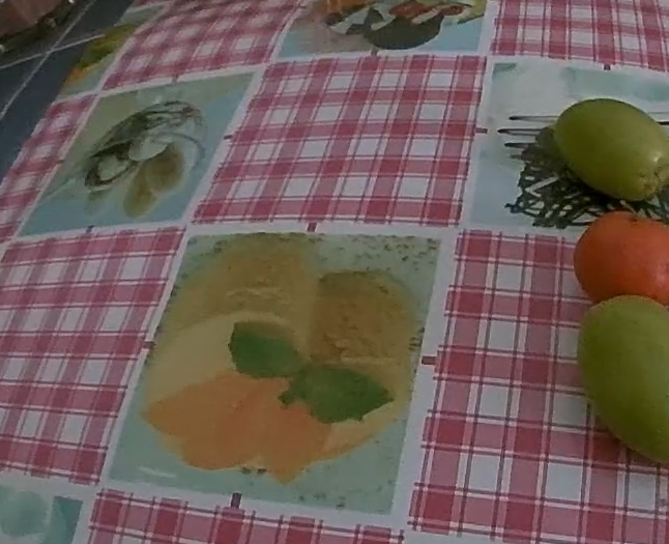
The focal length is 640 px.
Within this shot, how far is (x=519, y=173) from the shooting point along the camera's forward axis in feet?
0.871

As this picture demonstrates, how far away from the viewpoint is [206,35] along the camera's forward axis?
39.7cm

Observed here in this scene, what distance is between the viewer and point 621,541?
16.6cm

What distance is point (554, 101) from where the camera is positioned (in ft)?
0.954

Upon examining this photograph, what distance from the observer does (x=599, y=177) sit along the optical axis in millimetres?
232

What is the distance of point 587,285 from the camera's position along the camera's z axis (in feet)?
0.665

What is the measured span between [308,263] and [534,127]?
12.2 cm

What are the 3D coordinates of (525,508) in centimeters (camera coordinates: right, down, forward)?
(5.9, 7.2, 18.0)

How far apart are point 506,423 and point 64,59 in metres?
0.435

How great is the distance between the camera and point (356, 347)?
0.231 m

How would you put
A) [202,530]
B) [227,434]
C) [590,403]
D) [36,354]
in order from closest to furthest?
[590,403], [202,530], [227,434], [36,354]

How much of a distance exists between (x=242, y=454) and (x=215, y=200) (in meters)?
0.129

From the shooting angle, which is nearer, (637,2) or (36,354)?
(36,354)

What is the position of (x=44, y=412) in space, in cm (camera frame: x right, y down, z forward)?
(-12.7, 5.2, 25.2)

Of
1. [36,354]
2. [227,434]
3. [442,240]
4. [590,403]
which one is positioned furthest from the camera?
[36,354]

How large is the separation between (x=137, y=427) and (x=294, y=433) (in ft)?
0.217

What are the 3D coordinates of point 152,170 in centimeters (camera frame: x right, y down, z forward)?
(-9.5, -5.8, 32.7)

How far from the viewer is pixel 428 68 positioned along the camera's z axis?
0.323 meters

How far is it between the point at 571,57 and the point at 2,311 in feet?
1.036

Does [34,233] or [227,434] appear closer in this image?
[227,434]

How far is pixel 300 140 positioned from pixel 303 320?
107 millimetres

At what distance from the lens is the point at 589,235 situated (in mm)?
204

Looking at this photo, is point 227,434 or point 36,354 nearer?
point 227,434
